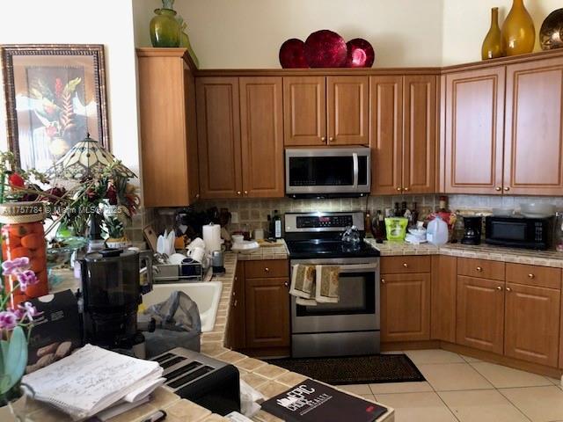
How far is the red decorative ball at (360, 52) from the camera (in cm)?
372.1
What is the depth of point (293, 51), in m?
3.69
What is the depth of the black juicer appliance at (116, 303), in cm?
123.0
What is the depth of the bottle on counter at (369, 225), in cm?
397.5
